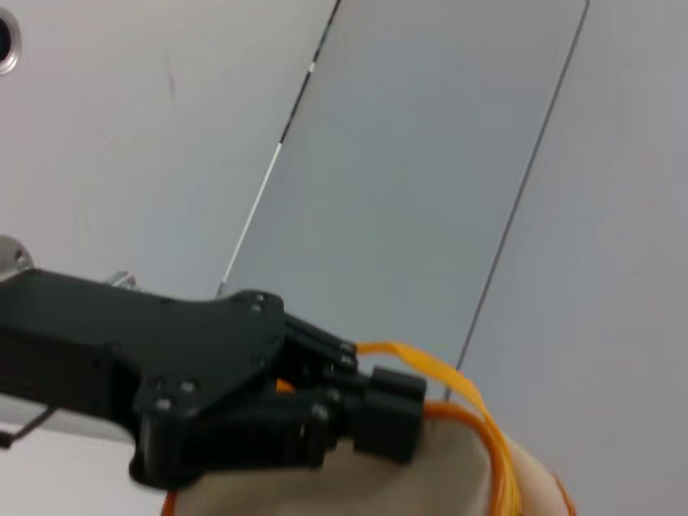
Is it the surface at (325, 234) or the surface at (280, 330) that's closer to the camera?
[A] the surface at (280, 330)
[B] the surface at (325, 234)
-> A
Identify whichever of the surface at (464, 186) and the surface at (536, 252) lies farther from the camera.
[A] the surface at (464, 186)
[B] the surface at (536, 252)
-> A
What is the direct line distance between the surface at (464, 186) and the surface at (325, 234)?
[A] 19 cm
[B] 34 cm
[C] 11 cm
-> A
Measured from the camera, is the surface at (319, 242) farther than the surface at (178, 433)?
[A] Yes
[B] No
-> A
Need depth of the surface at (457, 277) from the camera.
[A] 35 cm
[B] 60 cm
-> B
